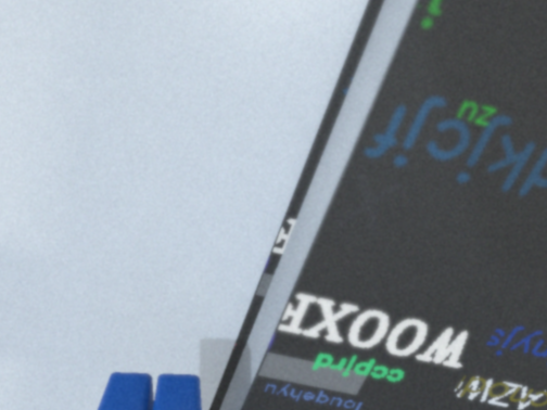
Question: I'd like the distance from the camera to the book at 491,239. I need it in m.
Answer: The camera is 0.071 meters from the book at 491,239.

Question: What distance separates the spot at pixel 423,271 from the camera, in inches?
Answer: 2.9 inches or so.

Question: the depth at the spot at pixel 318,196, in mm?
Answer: It's roughly 79 millimeters from the lens.

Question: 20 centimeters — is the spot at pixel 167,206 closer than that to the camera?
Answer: yes

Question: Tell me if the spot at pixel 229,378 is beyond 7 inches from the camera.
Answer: no

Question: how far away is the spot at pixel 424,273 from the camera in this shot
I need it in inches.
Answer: Approximately 2.9 inches.

